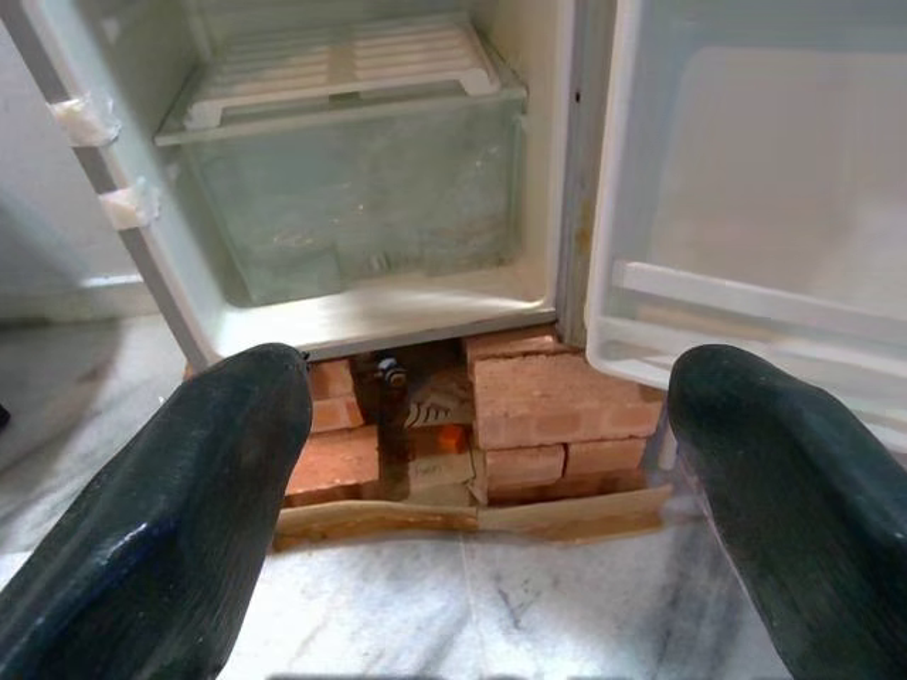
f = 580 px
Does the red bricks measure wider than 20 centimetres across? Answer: Nope
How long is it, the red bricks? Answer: Estimated 20.3 centimetres.
